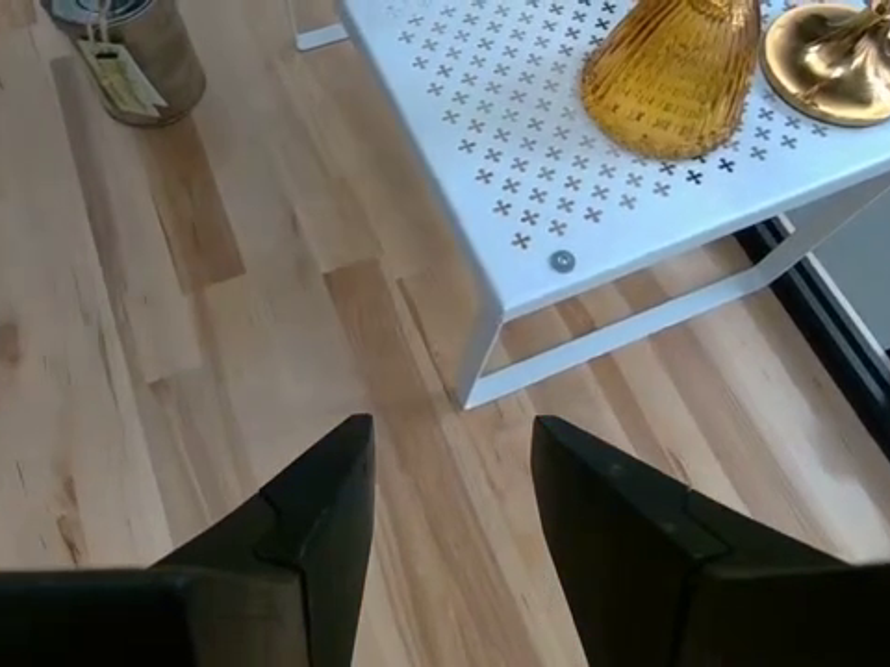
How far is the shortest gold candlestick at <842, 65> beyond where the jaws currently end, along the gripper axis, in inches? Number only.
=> 7.1
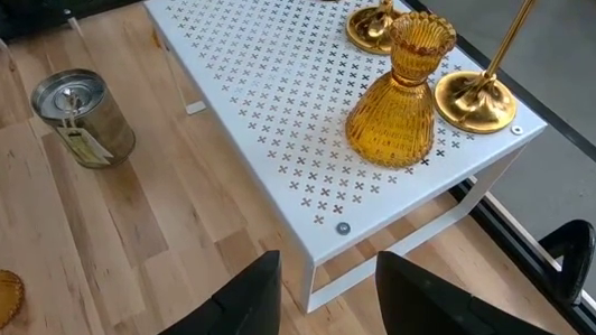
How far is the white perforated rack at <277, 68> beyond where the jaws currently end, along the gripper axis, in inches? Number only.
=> 9.8
